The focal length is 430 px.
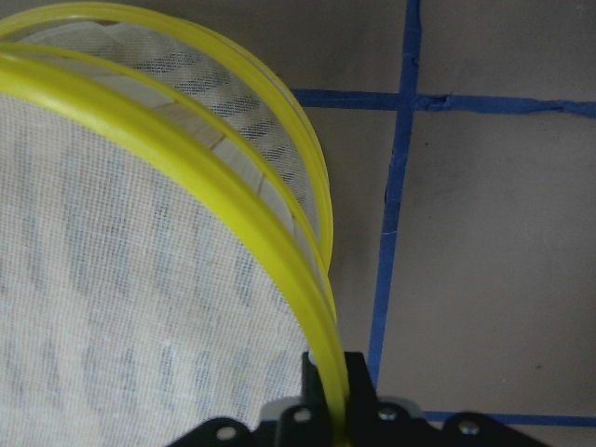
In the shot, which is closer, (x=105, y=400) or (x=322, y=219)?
(x=105, y=400)

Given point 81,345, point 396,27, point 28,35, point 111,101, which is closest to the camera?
point 111,101

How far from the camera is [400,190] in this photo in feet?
0.901

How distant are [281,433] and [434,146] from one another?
0.672 ft

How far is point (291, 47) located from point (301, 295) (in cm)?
17.8

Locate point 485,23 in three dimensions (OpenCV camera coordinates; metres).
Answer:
(0.102, -0.110, 0.240)

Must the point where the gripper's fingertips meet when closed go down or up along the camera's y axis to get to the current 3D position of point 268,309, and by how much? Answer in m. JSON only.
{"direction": "up", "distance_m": 0.027}

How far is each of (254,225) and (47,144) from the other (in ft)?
0.283

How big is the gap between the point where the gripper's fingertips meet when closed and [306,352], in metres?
0.016

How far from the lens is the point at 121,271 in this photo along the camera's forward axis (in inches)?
6.51

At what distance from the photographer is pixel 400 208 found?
0.279 metres

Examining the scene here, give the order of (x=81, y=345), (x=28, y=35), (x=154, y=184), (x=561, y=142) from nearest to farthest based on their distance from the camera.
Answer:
(x=154, y=184) < (x=81, y=345) < (x=28, y=35) < (x=561, y=142)

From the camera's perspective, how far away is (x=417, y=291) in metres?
0.300

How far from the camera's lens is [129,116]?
0.319ft

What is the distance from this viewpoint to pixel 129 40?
204 millimetres

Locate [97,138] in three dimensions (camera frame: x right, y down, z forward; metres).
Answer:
(-0.067, -0.027, 0.140)

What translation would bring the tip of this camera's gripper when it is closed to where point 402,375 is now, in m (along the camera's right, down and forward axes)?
(0.064, 0.058, 0.167)

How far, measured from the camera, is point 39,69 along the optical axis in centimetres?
9.7

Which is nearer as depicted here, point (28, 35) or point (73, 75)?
point (73, 75)

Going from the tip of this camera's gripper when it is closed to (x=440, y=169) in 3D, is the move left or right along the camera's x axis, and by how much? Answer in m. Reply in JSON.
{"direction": "right", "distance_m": 0.075}

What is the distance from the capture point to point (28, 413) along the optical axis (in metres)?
0.185

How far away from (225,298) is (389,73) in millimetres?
164

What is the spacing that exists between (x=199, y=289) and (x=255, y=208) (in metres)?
0.072

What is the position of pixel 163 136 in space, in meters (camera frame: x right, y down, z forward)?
(-0.032, -0.019, 0.099)

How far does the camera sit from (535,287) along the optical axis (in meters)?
0.298

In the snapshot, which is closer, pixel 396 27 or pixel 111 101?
pixel 111 101

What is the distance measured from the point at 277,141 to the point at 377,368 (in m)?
0.198
